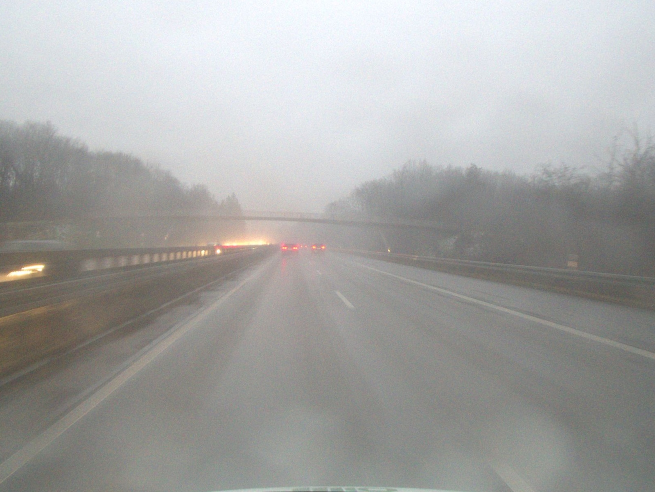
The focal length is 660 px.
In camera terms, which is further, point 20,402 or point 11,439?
point 20,402

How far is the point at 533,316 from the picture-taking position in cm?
1484

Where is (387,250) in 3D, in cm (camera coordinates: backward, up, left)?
(-6739, -42, -608)

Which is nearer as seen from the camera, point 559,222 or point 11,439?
point 11,439

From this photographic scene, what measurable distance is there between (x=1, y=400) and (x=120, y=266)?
9.58 metres

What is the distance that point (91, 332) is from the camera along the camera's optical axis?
9.94 meters

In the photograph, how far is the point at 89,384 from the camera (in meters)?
7.48

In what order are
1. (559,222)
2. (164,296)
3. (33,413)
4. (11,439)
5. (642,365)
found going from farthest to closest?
(559,222) → (164,296) → (642,365) → (33,413) → (11,439)

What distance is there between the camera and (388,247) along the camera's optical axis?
67361 millimetres

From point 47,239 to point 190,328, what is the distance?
8.93m

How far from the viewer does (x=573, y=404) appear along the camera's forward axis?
21.3ft

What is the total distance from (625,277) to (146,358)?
15446mm

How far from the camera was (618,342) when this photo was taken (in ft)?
36.3

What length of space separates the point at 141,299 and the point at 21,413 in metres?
9.62

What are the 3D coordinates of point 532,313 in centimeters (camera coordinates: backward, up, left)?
(-1518, -145, -466)

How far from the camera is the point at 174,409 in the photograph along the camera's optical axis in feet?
20.2

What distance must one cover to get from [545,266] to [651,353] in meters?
14.0

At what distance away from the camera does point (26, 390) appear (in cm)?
672

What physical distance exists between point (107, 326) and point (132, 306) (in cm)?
257

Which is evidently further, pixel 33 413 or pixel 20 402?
pixel 20 402

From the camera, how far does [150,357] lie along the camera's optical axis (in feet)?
28.9

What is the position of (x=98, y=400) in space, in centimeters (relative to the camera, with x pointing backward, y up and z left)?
(-648, -145, 226)

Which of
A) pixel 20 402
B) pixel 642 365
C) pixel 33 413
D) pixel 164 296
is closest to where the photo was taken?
pixel 33 413
